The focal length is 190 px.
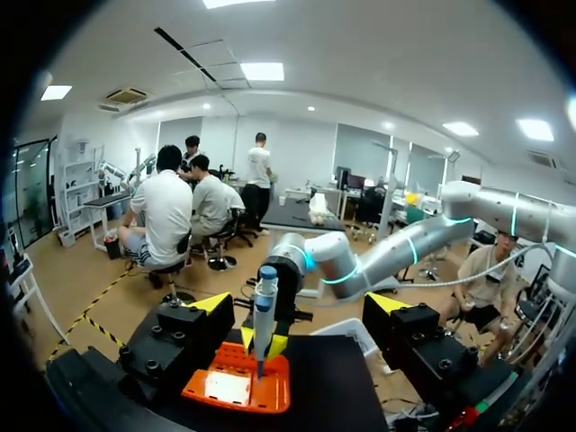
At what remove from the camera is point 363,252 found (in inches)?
121.09

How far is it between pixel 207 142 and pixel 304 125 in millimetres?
2680

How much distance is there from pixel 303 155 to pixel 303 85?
2.194m

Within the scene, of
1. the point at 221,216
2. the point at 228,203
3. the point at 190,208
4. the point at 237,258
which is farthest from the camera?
the point at 237,258

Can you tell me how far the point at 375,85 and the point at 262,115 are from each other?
3145 millimetres

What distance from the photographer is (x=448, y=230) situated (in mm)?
387

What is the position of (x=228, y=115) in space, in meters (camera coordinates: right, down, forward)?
(-1.856, -2.945, 4.308)

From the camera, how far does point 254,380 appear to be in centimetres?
33.8

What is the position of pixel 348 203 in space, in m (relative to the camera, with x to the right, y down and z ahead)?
(1.321, -0.535, 4.749)

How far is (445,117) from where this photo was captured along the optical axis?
2253mm

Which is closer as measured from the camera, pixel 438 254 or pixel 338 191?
pixel 438 254

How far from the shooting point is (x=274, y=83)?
8.419 feet

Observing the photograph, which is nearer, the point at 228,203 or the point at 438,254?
the point at 228,203

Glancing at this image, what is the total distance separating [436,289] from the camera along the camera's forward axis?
2.021 meters

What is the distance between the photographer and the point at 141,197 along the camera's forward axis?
0.975 meters

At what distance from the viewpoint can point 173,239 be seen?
1106mm

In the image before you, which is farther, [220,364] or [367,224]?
[367,224]

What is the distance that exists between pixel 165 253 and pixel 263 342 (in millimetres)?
1224

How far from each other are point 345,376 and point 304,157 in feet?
16.078

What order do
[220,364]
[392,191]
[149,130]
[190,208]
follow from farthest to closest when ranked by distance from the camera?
[149,130] > [392,191] > [190,208] > [220,364]

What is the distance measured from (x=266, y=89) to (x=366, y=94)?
68.90 inches

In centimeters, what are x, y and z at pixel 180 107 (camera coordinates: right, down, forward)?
(-265.3, -267.3, 313.7)

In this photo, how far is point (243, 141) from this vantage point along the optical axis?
4.541 meters
